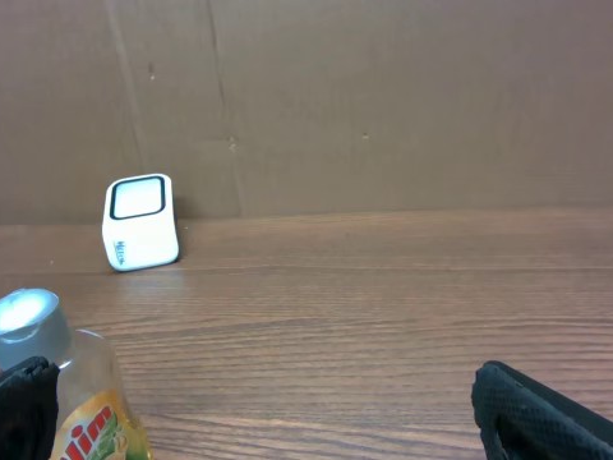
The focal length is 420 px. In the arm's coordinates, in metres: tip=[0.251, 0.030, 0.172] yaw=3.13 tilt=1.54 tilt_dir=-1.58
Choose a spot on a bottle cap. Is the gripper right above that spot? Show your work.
Bottle cap: pixel (22, 325)
Where the gripper would land: below the image
Gap right in the image ~ -0.116 m
Gap up in the image ~ 0.073 m
Image right, in the arm's axes = (cos(yaw), sin(yaw)) = (cos(3.13), sin(3.13)) = (-1.000, 0.012)
Image up, in the arm's axes = (-sin(yaw), cos(yaw)) = (-0.012, -1.000)
Move = gap right * image right + gap up * image up = -0.116 * (-1.000, 0.012) + 0.073 * (-0.012, -1.000) = (0.115, -0.074) m
Goal = tip + move = (0.251, 0.030) + (0.115, -0.074) = (0.366, -0.044) m
Length of the move = sqrt(0.115**2 + (-0.074)**2) = 0.137 m
Lined up (within 0.02 m)? 0.137 >= 0.02, so no
